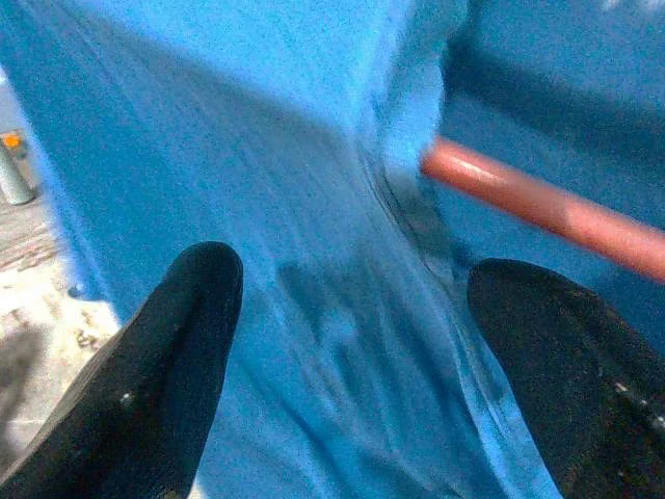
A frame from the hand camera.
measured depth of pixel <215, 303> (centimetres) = 7.8
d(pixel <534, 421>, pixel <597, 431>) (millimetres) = 17
